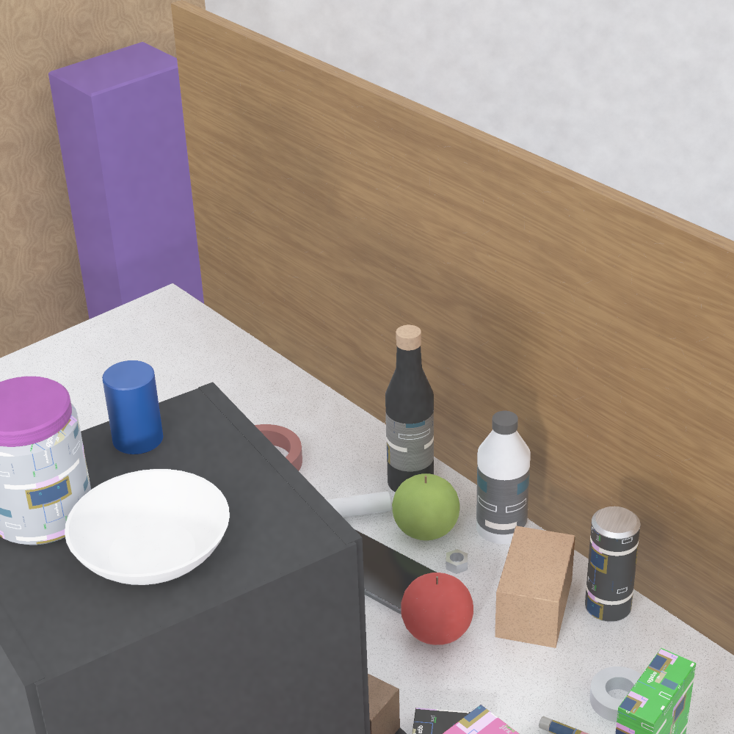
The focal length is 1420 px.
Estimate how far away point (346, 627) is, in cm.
119.3
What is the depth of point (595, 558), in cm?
156.9
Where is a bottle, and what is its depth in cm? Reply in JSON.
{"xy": [502, 481], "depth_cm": 167.3}
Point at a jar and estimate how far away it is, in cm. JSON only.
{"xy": [39, 460], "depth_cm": 110.7}
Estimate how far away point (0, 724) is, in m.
1.222
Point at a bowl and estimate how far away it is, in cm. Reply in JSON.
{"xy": [147, 525], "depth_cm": 116.8}
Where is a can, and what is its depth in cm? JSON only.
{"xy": [612, 564], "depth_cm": 156.0}
